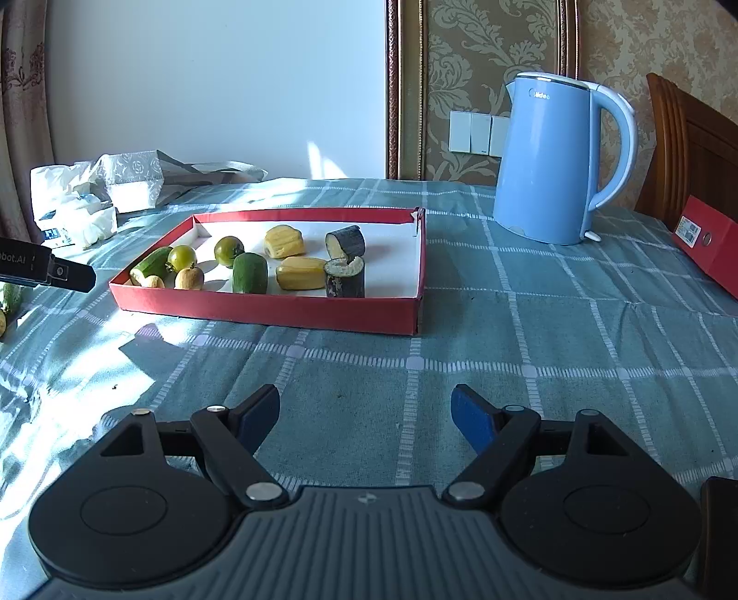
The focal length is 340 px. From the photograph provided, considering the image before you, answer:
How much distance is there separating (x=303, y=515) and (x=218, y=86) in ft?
3.125

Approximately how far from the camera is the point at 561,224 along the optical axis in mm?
404

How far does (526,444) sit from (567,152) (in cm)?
43.0

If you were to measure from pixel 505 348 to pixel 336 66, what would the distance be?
708 millimetres

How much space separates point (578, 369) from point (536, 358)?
38 mm

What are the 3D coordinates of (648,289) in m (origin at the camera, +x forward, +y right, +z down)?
(0.322, 0.351, -0.022)

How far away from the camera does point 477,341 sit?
0.264 metres

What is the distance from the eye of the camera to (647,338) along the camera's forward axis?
252mm

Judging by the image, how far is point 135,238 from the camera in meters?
0.466

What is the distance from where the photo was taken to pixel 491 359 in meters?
0.248

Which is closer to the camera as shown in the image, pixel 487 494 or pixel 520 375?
pixel 487 494

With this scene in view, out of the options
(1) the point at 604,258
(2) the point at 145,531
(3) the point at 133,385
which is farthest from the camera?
(1) the point at 604,258

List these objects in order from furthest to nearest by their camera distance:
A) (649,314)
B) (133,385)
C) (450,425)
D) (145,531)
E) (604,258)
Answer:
(604,258) > (649,314) > (133,385) > (450,425) > (145,531)

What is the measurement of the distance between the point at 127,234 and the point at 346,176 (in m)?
0.528

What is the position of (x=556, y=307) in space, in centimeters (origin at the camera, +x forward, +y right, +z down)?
(29.9, 18.5, 0.0)

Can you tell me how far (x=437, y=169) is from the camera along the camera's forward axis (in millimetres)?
689

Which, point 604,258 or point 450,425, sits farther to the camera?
point 604,258

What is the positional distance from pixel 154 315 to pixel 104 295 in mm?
107

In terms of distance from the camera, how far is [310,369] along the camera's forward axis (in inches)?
9.60

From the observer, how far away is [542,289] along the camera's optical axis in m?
0.325

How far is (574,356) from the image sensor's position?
0.803ft

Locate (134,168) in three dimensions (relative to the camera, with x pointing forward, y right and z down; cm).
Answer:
(53.3, -45.8, -27.5)
